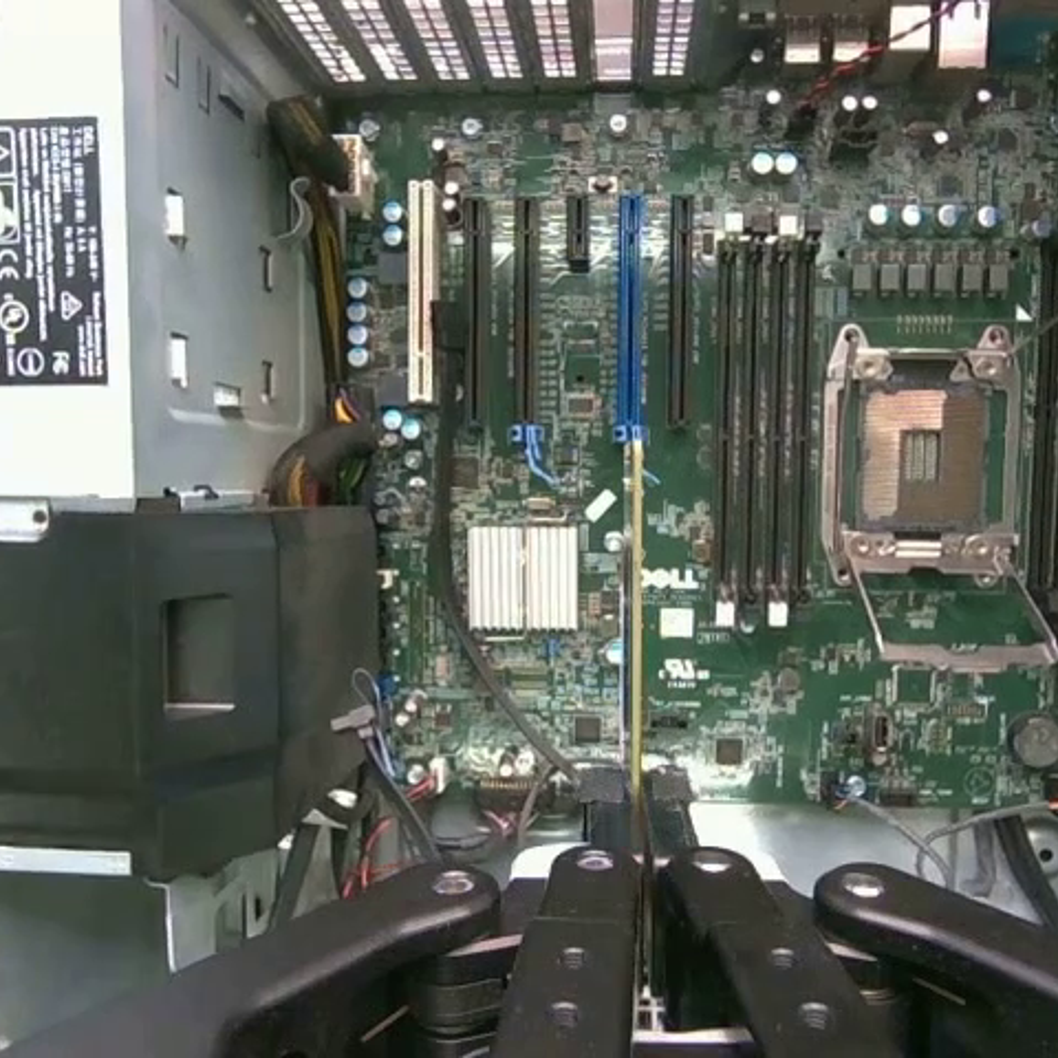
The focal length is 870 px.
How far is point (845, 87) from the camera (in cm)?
33.5
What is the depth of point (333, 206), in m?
0.337
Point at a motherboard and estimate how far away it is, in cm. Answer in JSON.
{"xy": [776, 285], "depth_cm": 34.0}
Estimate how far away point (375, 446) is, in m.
0.305
